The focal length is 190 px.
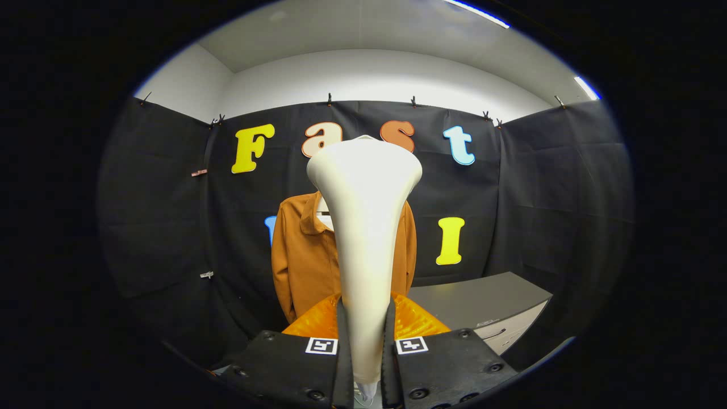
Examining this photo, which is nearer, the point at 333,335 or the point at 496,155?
the point at 333,335

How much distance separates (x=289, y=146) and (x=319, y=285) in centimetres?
81.8

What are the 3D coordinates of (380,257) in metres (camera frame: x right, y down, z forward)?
(0.008, 0.032, 0.112)

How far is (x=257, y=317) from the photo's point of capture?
0.878 metres

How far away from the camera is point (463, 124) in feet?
3.138

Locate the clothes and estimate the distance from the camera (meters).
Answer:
(301,256), 0.505 meters

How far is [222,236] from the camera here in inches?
33.55

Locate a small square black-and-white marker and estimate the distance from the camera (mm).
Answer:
[321,345], 62 mm

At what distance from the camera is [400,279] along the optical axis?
1.674ft

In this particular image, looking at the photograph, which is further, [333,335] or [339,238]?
[339,238]

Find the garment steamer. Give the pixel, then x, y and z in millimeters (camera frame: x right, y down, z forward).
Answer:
(366, 227), at (-2, 11, 113)

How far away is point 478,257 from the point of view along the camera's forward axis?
98.6 cm

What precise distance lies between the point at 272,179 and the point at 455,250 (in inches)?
43.51

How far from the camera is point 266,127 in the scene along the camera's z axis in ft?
2.902

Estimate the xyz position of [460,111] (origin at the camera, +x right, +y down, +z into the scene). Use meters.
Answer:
(0.618, -0.782, 0.965)

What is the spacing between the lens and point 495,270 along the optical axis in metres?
0.951

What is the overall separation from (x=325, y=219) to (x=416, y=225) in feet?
1.879

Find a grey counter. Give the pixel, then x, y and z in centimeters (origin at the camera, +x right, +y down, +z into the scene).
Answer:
(482,300), at (37.8, 33.8, 46.5)

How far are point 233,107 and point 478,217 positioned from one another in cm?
193.0

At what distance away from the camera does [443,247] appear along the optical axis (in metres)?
0.966

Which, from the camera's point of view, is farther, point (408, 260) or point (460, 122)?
point (460, 122)
